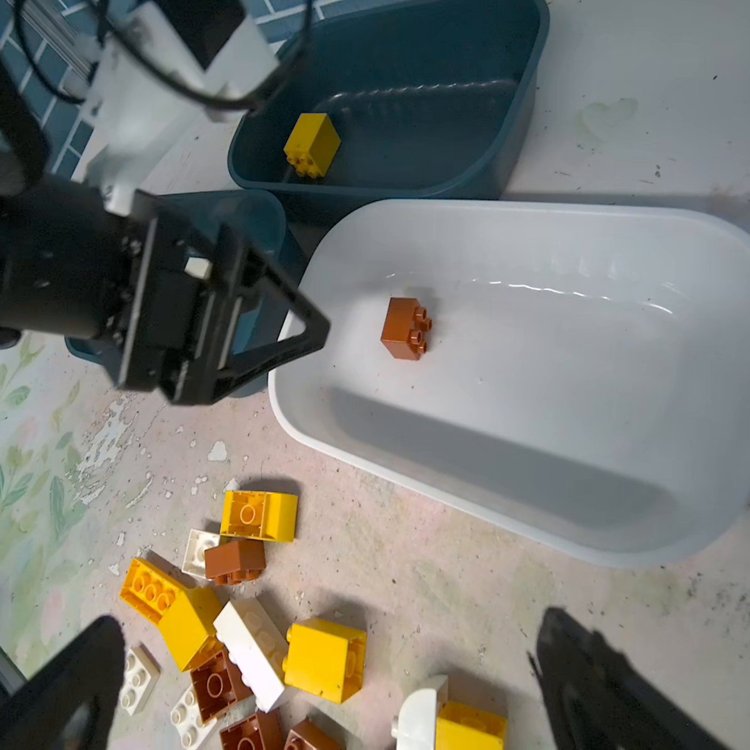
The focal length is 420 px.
To slide the brown block at (235, 564) toward the centre of the photo, which side of it should I push, right or left? Return JSON.
=> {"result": "left"}
Suppose the picture is rotated 180 degrees. Which side of the gripper would the brown block at (235, 564) then be on, left or right? Return JSON.
=> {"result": "right"}
